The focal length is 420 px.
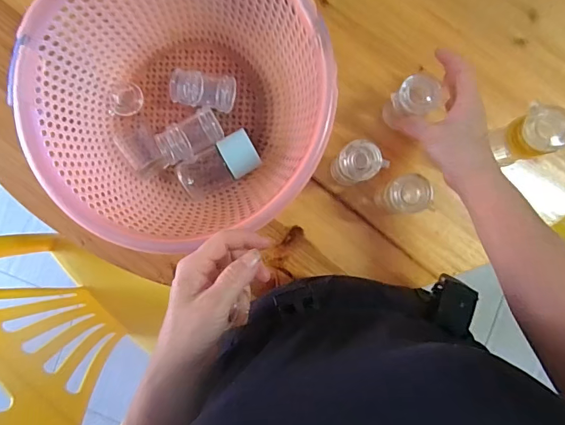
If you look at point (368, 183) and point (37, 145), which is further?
point (368, 183)

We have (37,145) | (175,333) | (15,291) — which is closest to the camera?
(175,333)

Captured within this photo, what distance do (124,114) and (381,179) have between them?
0.359 m

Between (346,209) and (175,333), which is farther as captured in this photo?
(346,209)

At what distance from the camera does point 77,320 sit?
76.0cm

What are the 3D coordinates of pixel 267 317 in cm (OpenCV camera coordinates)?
(-1.5, 9.4, 37.7)

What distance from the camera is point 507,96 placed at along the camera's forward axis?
1.881ft

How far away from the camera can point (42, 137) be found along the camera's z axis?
456 millimetres

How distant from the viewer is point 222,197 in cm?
54.5

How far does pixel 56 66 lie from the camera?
1.611ft

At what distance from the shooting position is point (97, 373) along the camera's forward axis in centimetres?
65.2

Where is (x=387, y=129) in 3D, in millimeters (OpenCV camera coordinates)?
(135, -110, 562)

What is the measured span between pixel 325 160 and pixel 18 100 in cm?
37.7

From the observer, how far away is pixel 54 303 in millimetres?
759

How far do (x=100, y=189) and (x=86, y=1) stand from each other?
0.753 ft

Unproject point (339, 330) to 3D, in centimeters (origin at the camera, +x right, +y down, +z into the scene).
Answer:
(4.1, 8.7, 31.7)

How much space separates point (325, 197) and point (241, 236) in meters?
0.217

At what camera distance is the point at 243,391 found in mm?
239

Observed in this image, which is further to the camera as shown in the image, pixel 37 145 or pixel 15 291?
pixel 15 291

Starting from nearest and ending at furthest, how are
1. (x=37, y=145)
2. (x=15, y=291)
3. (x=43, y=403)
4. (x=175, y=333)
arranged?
(x=175, y=333)
(x=37, y=145)
(x=43, y=403)
(x=15, y=291)

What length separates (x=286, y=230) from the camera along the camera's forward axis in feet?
1.842

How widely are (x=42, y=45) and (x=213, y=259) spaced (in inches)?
13.50

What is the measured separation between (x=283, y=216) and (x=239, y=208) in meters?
0.081
